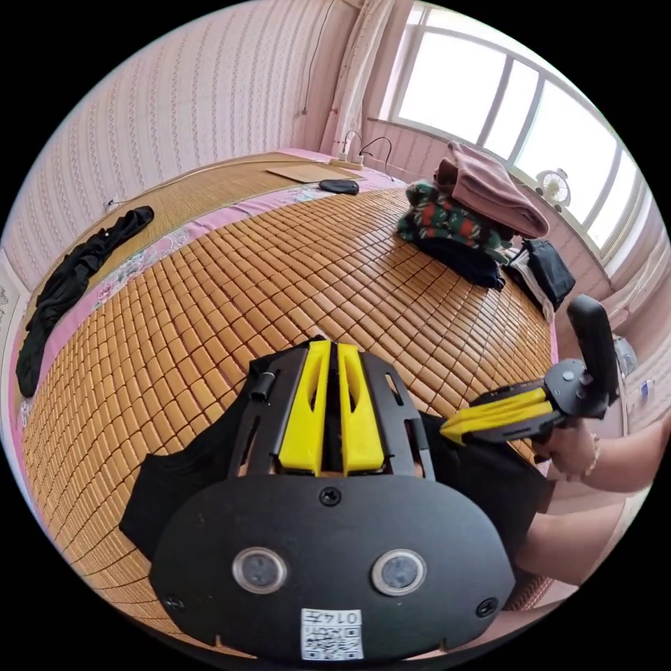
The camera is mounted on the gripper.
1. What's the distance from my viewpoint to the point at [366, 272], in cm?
50.5 cm
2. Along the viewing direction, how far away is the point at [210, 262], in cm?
44.9 cm
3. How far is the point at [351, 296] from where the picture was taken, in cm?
45.3 cm
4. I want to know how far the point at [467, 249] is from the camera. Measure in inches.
22.0 in
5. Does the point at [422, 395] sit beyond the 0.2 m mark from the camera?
yes
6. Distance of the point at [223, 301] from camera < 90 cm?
yes
